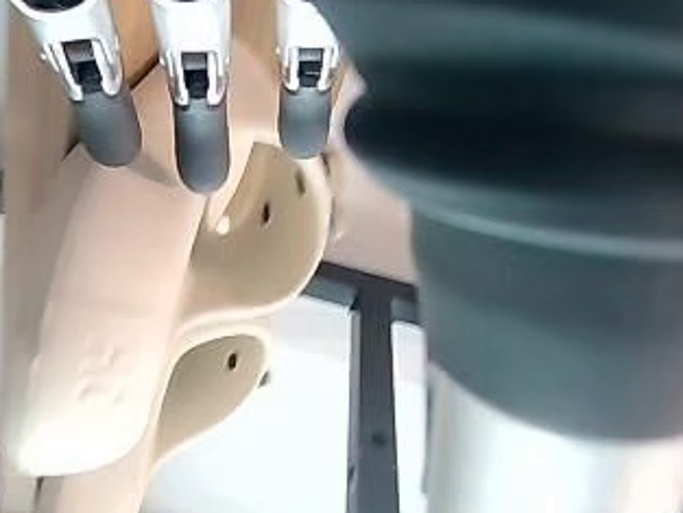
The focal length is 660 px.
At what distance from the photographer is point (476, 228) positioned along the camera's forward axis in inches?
2.60

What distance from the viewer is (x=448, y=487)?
0.271ft

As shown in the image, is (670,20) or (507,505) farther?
(507,505)

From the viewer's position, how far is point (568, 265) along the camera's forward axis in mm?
64

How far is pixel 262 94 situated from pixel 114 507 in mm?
128

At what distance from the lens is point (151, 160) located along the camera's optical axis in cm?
14.4

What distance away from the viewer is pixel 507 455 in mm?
74

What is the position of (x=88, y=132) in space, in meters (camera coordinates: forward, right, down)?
(0.119, -0.047, -0.024)

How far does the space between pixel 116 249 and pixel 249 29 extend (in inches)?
2.60

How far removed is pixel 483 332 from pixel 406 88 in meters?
0.026

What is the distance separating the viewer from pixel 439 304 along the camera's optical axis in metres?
0.074

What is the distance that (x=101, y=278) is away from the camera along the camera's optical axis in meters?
0.146

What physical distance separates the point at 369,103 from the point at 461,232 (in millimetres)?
16

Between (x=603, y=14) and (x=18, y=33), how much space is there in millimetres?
106

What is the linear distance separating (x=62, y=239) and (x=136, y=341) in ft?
0.107

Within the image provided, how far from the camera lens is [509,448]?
74 mm

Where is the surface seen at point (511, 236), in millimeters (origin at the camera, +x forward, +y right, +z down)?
(65, 16, -2)

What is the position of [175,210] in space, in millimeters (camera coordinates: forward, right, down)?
(152, -39, -11)

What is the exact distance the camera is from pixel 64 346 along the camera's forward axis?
147mm
